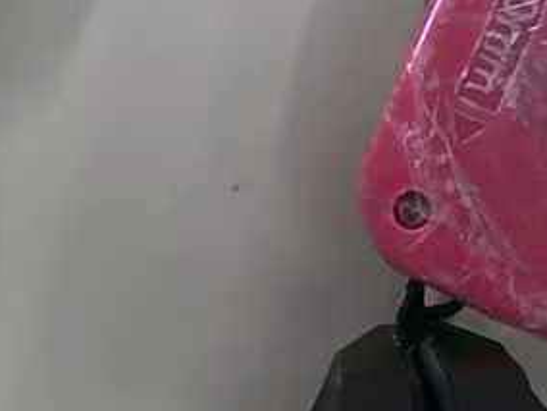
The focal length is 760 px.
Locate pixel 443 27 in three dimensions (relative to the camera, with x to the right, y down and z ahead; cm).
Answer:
(1.9, -1.9, 8.3)

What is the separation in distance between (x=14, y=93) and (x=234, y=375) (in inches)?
1.98

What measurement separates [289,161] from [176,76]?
2.0 cm

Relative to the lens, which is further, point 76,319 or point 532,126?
point 76,319

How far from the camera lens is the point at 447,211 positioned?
0.081 meters

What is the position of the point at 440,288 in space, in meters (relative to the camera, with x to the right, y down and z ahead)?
(0.018, 0.009, 0.082)

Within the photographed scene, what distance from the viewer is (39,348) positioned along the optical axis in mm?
110

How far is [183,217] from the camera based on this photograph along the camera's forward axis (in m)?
0.108

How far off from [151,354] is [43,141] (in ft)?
0.110

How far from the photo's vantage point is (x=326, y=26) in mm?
104

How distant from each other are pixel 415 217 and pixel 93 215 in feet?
0.162

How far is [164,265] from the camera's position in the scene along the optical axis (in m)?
0.108

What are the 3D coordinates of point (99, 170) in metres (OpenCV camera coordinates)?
(-0.024, -0.005, 0.110)

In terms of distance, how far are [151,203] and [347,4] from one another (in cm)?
3.8

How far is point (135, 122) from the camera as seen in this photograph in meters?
0.109

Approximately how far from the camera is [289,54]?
10.5 centimetres

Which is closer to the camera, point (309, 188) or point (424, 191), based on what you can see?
point (424, 191)

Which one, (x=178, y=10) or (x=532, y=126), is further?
(x=178, y=10)

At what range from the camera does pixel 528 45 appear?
0.081 metres

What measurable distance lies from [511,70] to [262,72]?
3.7 centimetres

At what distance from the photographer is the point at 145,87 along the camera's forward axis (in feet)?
0.357
